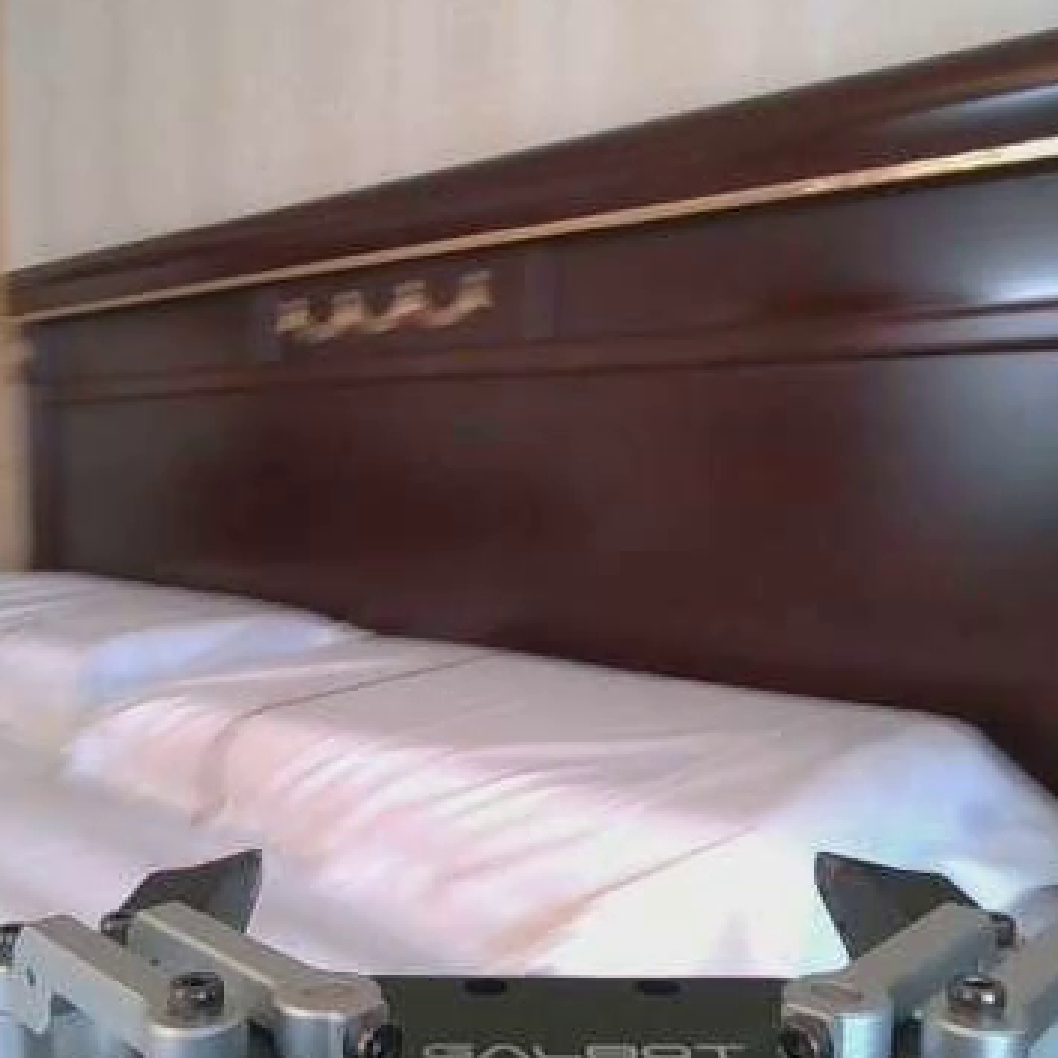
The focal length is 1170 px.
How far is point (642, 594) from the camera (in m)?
1.162
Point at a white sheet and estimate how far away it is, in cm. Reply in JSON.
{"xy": [549, 815], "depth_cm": 69.9}
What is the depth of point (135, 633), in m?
1.312
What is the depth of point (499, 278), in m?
1.245
